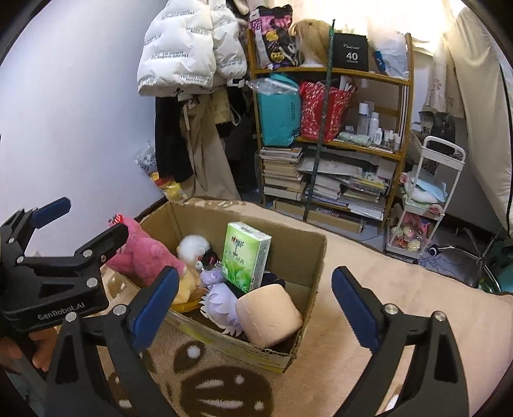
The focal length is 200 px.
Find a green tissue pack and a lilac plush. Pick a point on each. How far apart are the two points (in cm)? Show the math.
Green tissue pack: pixel (245, 257), depth ≈ 21.5 cm
Lilac plush: pixel (221, 298), depth ≈ 21.4 cm
Gap across the image ≈ 5.9 cm
Depth gap = 21.5 − 21.4 = 0.1 cm
Distance = √(gap across the image² + depth gap²) = √(5.9² + 0.1²) = 5.9 cm
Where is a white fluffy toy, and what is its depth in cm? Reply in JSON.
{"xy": [192, 247], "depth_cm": 28.7}
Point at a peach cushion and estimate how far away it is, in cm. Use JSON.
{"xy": [269, 316], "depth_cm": 14.4}
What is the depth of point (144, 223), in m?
0.25
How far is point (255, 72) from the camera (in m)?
0.71
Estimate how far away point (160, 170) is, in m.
0.92
